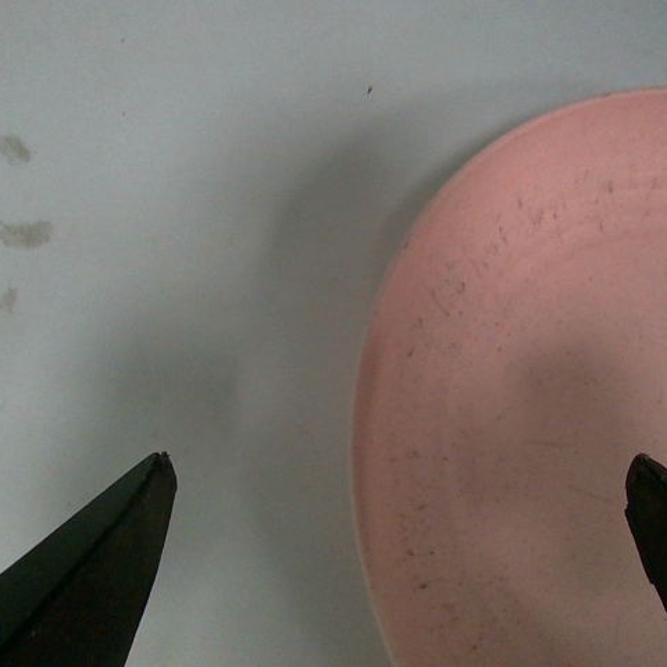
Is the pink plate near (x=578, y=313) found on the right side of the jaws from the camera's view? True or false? true
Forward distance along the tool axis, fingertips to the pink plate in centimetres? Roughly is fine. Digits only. 8
